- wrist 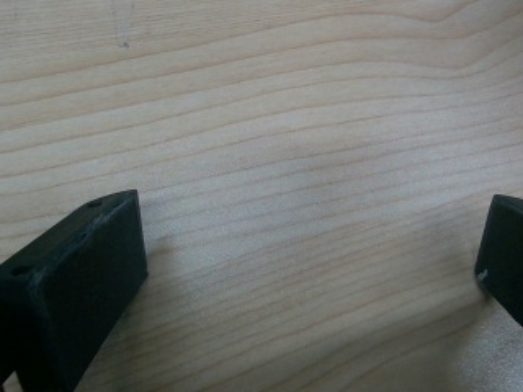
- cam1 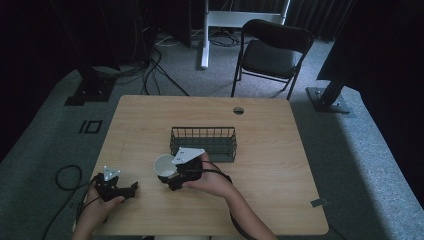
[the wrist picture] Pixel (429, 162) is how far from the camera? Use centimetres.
around 10.8 centimetres
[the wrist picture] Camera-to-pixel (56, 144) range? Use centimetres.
around 11.4 centimetres
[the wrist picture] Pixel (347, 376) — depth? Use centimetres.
around 8.6 centimetres
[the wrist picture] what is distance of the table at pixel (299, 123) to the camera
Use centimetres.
around 11.4 centimetres
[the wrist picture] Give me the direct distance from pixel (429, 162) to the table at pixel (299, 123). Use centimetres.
around 4.2 centimetres
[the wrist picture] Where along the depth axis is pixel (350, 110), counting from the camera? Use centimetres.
around 11.6 centimetres
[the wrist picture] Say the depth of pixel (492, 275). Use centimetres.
around 8.5 centimetres
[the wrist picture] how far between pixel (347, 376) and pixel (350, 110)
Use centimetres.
around 7.9 centimetres
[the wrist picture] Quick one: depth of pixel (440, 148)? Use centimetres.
around 11.0 centimetres
